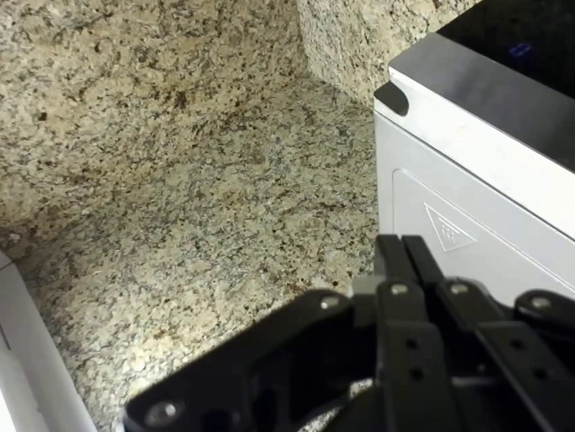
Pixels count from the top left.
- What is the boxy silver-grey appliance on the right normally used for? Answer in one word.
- Cooking
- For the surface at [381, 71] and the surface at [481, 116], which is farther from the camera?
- the surface at [381, 71]
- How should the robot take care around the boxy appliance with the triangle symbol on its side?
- Avoid touching or bumping its side, as the surface may be hot.
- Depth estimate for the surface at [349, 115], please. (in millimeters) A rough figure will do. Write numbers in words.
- eight hundred eighteen millimetres
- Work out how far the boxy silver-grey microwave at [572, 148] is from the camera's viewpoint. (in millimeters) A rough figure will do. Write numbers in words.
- two hundred ten millimetres
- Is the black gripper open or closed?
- The gripper looks closed, with its fingers together.
